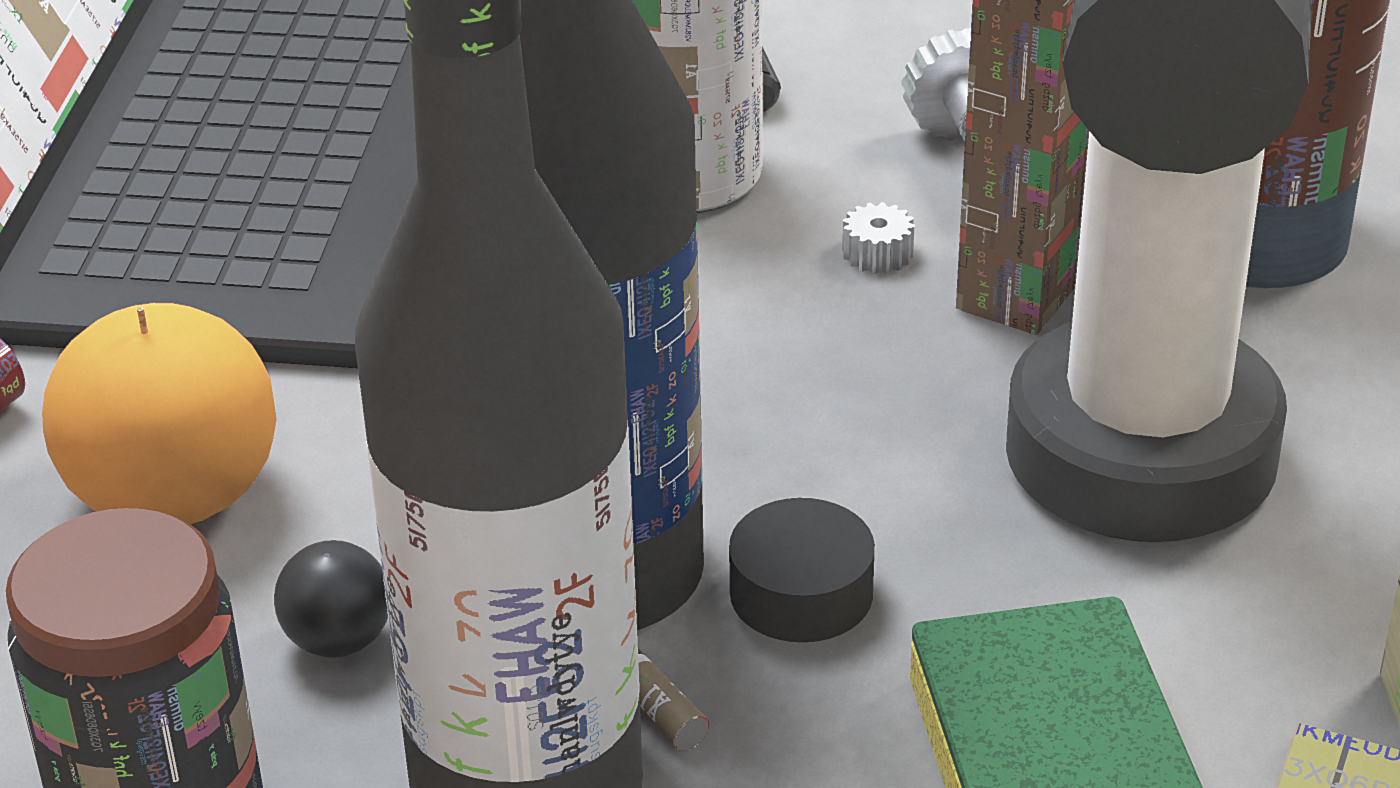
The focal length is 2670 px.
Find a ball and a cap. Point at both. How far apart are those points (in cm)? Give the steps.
Ball: pixel (331, 598), depth ≈ 89.2 cm
Cap: pixel (801, 569), depth ≈ 91.6 cm
Offset across the image ≈ 15.8 cm
Depth offset = 91.6 − 89.2 = 2.4 cm
Straight-line distance = √(offset across the image² + depth offset²) = √(15.8² + 2.4²) = 16.0 cm
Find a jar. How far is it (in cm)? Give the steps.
Position in the image: (129, 657)
Edges: (16, 677), (237, 639)
Apparent size = √((237 − 16)² + (677 − 639)²) = 224 px
Actual size ≈ 6.5 cm
Depth = focal length × actual size ÷ apparent size = 2670 × 6.5 ÷ 224 = 77.5 cm
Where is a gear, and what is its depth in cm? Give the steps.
Position in the image: (878, 238)
Edges: (843, 237), (913, 239)
Apparent size = √((913 − 843)² + (239 − 237)²) = 70 px
Actual size ≈ 2.9 cm
Depth = focal length × actual size ÷ apparent size = 2670 × 2.9 ÷ 70 = 110.6 cm
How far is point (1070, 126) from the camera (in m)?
1.007
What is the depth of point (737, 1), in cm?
106.3
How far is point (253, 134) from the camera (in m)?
1.151
